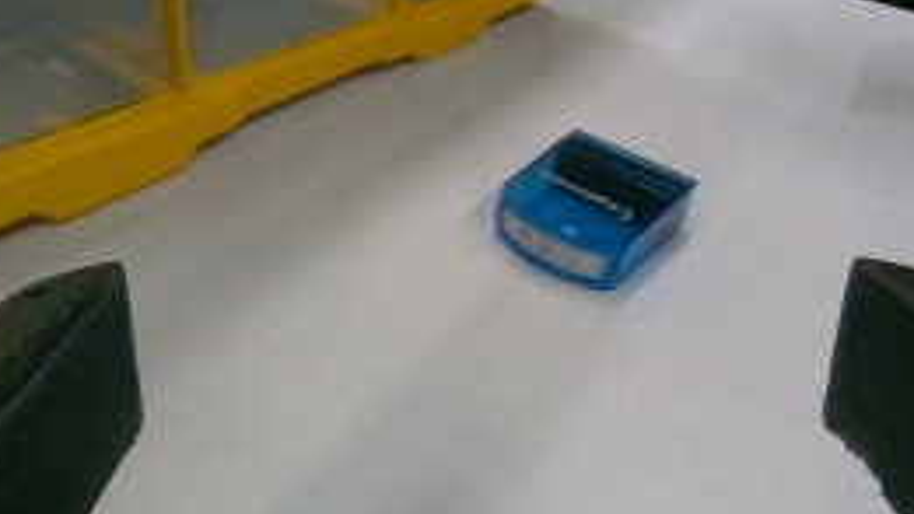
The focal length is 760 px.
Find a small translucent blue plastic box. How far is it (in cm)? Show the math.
Position in the image: (593, 204)
Edge pixels: (511, 178), (662, 243)
Apparent span = √((662 − 511)² + (243 − 178)²) = 164 px
Actual span ≈ 5.5 cm
Depth = focal length × actual span / apparent span = 760 × 5.5 / 164 = 25.5 cm
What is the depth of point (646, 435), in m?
0.203
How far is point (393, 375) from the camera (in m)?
0.211
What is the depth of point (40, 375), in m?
0.072
